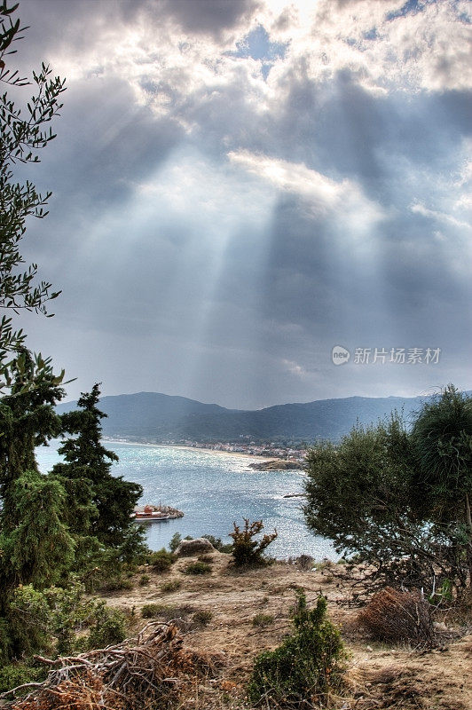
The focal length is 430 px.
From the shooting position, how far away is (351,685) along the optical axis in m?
4.44

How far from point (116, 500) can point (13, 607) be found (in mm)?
8100

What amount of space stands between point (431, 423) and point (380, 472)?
1.59 meters

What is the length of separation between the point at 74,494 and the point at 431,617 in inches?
282

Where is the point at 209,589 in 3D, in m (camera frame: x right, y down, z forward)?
(-0.80, 7.20, 13.16)

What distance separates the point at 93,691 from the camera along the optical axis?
12.0 feet

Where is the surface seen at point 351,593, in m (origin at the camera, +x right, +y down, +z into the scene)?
(2.86, 5.89, 10.61)

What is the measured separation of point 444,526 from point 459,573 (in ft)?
3.38

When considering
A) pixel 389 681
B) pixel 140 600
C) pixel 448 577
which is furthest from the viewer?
pixel 140 600

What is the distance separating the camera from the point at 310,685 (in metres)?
4.25

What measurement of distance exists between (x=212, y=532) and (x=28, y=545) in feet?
99.1

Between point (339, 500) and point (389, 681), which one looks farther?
point (339, 500)

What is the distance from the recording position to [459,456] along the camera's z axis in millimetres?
8758

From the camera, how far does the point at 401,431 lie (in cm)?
1077

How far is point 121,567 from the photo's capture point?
546 inches

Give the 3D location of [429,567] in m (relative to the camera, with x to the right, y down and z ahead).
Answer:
(3.97, 4.36, 8.80)

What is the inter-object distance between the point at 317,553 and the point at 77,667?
2503 cm

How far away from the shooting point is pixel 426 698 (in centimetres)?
396

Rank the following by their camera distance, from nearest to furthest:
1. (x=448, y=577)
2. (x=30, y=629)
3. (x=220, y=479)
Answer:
(x=30, y=629) → (x=448, y=577) → (x=220, y=479)

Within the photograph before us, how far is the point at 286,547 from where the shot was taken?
28.2m

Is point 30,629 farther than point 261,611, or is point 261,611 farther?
point 261,611

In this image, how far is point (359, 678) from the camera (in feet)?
15.1

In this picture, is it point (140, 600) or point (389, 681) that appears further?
point (140, 600)
